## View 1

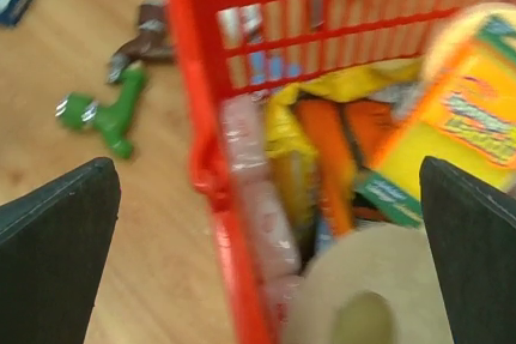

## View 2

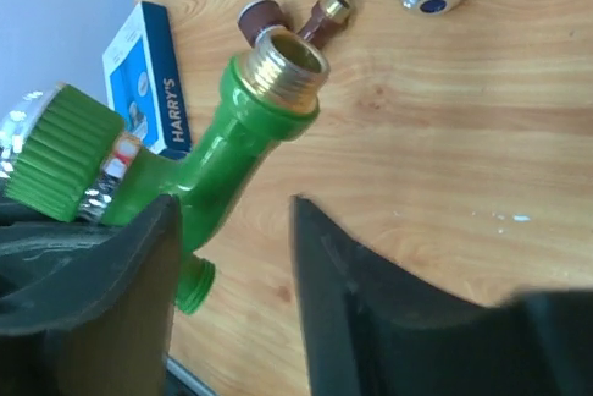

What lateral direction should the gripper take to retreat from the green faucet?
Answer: right
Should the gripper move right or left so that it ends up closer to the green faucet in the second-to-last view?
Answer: left
